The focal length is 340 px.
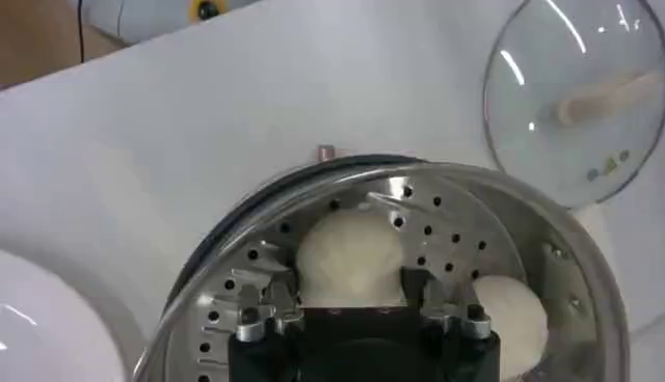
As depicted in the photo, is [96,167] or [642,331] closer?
[96,167]

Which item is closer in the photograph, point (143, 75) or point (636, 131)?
point (143, 75)

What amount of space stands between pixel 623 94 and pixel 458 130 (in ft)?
0.594

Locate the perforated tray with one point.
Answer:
(457, 222)

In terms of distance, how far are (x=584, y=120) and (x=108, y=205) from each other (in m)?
0.575

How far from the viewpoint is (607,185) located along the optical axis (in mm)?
463

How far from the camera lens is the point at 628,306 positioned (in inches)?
20.02

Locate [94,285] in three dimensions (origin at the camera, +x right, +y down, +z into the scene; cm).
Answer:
(-24.2, 9.0, 33.6)

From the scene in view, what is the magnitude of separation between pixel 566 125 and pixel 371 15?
28.9 cm

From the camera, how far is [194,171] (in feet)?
1.132

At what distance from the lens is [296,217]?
22.5cm

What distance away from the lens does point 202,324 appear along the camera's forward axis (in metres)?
0.219

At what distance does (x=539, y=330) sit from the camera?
22.9cm

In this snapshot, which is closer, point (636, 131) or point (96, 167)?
point (96, 167)

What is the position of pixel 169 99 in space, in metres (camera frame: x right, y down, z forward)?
(-0.163, -0.095, 0.332)

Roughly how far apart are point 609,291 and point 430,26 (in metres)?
0.316

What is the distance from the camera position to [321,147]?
369mm

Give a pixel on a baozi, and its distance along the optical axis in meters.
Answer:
(352, 254), 0.187 meters

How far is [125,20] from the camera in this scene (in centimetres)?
74.2
